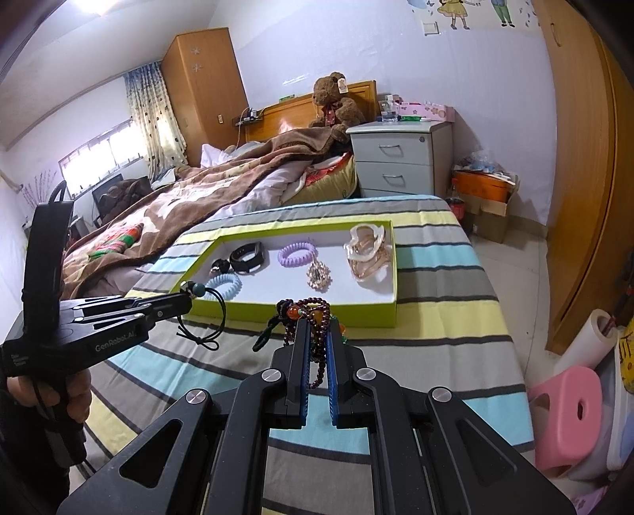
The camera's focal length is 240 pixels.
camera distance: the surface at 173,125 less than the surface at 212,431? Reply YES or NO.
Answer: NO
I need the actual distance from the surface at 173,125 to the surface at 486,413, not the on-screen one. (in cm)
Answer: My estimate is 314.8 centimeters.
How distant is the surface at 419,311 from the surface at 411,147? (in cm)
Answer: Close to 88.2 centimeters.
